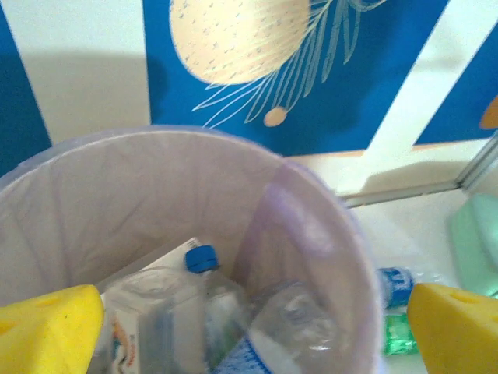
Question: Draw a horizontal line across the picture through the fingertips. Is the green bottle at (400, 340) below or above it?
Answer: Below.

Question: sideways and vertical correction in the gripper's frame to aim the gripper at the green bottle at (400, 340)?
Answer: Right: 8.3 inches and down: 12.2 inches.

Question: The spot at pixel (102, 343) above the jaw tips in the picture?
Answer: No.

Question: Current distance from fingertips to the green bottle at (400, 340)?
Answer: Around 17.1 inches.

